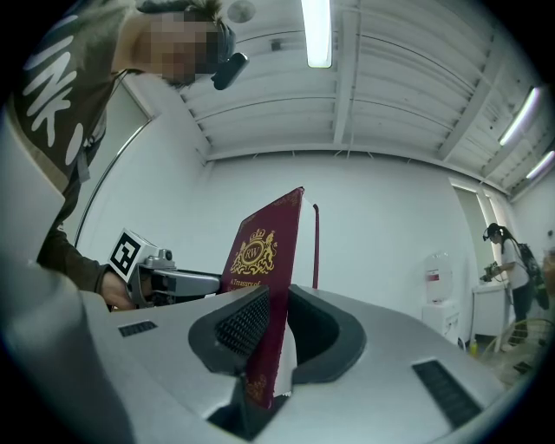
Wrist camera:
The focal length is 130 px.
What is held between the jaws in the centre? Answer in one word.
Book
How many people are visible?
Two people.
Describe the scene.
A gripper holds a dark red item with gold decoration in a white-walled room with a beamed ceiling and strip lights. A person in a dark top with white lettering leans in on the left, next to a device with a black-and-white marker. Another person stands in the background on the right, near a water dispenser.
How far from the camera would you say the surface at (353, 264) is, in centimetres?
104.0 cm
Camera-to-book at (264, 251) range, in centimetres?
13.5 cm
